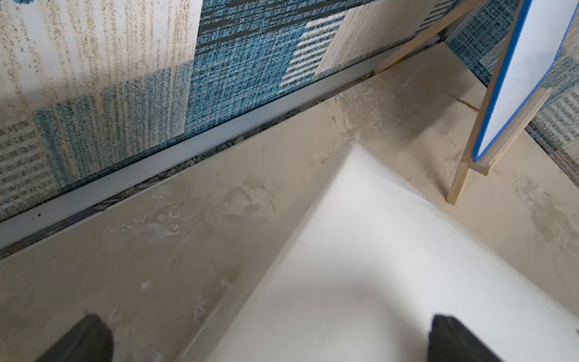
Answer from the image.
> What's the camera depth reading for the spot at (145, 135)?
0.345 m.
> How far is the spot at (135, 123) from me, looking through this camera?
0.318 m.
> How much more depth does the spot at (191, 86) have than the spot at (415, 306)?
0.207 m.
